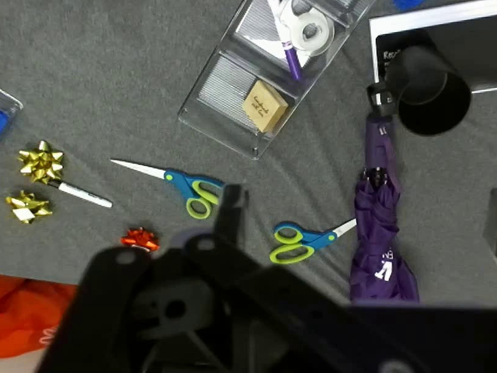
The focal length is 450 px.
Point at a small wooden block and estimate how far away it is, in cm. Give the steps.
Position in the image: (265, 105)
Edge pixels: (247, 95), (280, 118)
Apparent size = √((280 − 247)² + (118 − 95)²) = 40 px
Real size ≈ 5.6 cm
Distance = focal length × real size ÷ apparent size = 450 × 5.6 ÷ 40 = 63.0 cm
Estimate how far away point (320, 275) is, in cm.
83.7
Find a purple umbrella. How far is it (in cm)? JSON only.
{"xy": [382, 275], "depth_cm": 73.8}
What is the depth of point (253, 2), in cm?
57.5
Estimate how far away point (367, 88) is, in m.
0.594
